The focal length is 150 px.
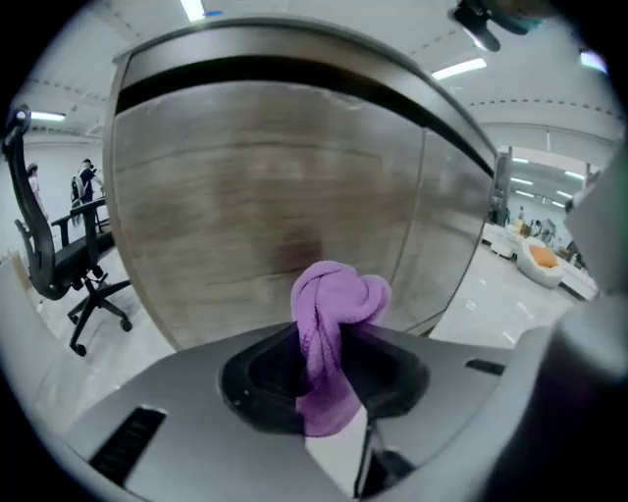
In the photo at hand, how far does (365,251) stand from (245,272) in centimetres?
15.1

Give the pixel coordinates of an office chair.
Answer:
(70,264)

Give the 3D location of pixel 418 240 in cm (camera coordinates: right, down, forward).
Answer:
(17.4, -1.6, 22.3)

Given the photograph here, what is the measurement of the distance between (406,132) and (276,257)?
224 mm

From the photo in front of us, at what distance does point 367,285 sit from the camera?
96 mm

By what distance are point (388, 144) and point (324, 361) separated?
22.0 cm

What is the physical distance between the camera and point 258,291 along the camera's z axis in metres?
0.169

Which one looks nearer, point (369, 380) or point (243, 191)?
point (369, 380)

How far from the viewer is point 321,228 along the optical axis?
6.35 inches

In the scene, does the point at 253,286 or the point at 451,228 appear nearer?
the point at 253,286

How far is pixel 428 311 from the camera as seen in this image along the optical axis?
0.357 meters

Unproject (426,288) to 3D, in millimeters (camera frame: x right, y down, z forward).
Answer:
(261, 92, 298)

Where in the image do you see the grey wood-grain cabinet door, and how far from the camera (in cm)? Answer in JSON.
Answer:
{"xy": [264, 235], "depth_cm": 14.5}

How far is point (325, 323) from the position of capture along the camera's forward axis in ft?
0.270

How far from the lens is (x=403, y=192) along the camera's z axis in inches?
6.91

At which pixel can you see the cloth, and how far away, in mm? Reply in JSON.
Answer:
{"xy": [334, 323], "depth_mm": 83}

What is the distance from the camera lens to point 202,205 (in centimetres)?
11.4

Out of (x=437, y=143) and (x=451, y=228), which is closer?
(x=437, y=143)

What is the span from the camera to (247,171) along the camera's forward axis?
0.381 ft
